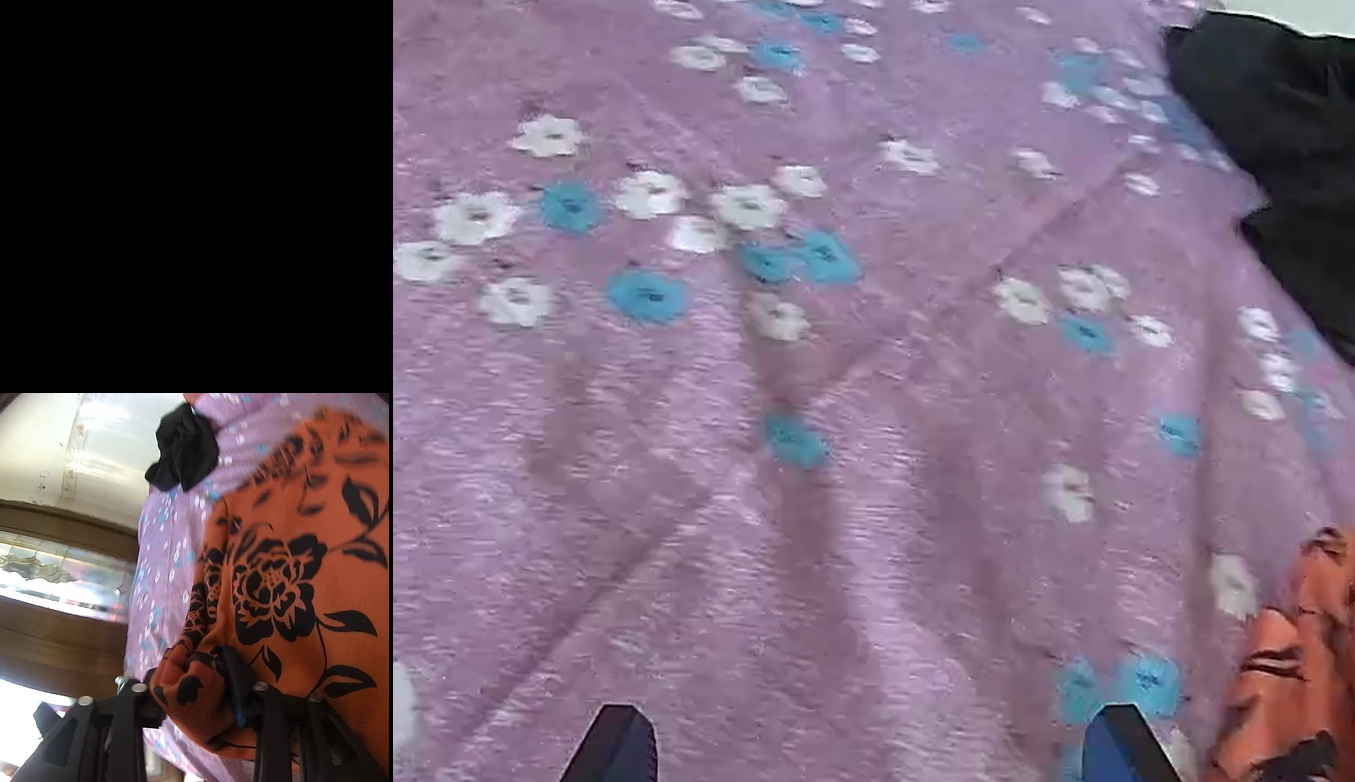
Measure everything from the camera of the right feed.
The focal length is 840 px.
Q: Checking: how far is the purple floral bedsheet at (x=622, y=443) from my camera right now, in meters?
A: roughly 0.200 meters
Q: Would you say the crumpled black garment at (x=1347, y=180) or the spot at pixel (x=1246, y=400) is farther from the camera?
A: the crumpled black garment at (x=1347, y=180)
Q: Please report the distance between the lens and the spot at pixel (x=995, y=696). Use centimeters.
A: roughly 19.4 centimeters
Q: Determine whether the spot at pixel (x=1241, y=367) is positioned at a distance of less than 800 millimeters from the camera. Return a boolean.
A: true
